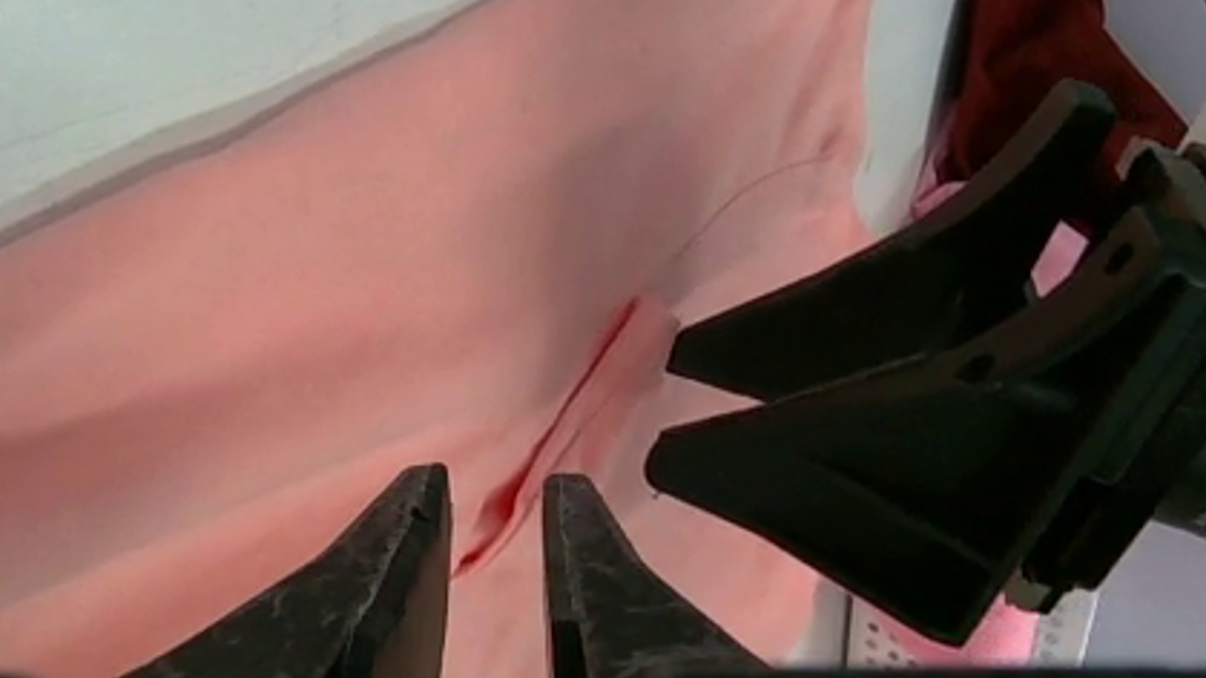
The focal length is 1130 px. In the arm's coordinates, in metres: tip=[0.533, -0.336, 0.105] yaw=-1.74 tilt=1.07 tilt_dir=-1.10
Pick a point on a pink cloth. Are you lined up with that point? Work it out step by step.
Pink cloth: at (50, 463)
Spot straight below the gripper: (136, 382)
Error right in the picture ≈ -0.018 m
Error up in the picture ≈ -0.008 m
Picture right, in the arm's axes = (cos(yaw), sin(yaw)) = (cos(-1.74), sin(-1.74)) = (-0.168, -0.986)
Picture up, in the arm's axes = (-sin(yaw), cos(yaw)) = (0.986, -0.168)
Move = error right · picture right + error up · picture up = -0.018 · (-0.168, -0.986) + (-0.008) · (0.986, -0.168) = (-0.005, 0.019) m
Goal = tip + move = (0.533, -0.336) + (-0.005, 0.019) = (0.528, -0.317) m
Length of the move = √((-0.005)² + 0.019²) = 0.01965 m
Lined up (within 0.02 m)? 0.01965 < 0.02, so yes
